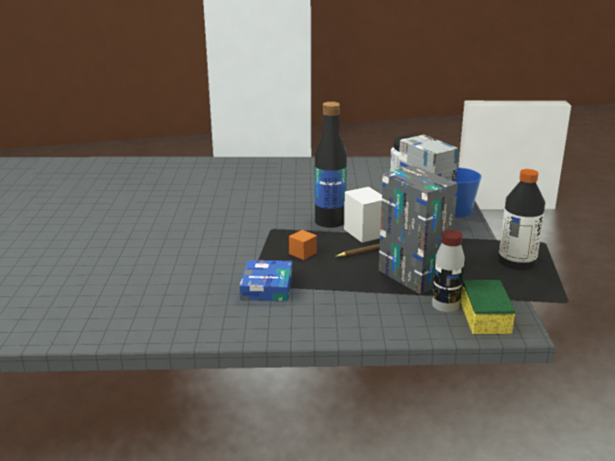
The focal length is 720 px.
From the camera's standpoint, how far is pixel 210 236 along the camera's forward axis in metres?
1.330

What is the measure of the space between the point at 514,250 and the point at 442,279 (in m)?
0.197

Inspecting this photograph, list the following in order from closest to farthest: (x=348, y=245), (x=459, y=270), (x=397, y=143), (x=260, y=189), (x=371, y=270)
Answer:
(x=459, y=270) < (x=371, y=270) < (x=348, y=245) < (x=397, y=143) < (x=260, y=189)

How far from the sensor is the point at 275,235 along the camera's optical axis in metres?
1.331

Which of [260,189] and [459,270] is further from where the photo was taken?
[260,189]

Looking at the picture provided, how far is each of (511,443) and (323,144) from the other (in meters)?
0.896

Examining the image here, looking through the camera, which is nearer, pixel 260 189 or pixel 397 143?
pixel 397 143

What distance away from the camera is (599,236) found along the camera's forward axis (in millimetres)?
2704

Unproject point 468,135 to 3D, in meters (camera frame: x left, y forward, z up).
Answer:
(-0.630, 2.794, 0.372)

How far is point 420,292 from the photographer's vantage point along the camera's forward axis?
113.1 cm

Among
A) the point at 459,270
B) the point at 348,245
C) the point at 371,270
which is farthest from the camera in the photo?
the point at 348,245

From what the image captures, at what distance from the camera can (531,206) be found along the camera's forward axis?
3.789ft

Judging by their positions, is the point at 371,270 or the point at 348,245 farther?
the point at 348,245

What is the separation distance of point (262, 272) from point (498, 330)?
377mm

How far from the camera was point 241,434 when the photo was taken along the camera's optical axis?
174.1 cm

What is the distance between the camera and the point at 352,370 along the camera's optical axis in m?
1.960

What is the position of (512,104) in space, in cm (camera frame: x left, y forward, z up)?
(-79.4, 274.3, 48.7)

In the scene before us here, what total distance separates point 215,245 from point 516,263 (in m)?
0.527

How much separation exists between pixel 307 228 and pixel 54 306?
0.472 meters

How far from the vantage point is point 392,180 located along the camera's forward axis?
1.116 m

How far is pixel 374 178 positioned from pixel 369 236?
0.314 meters

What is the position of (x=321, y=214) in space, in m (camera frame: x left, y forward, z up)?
(-0.027, 1.354, 0.030)

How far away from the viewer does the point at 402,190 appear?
1.103 metres
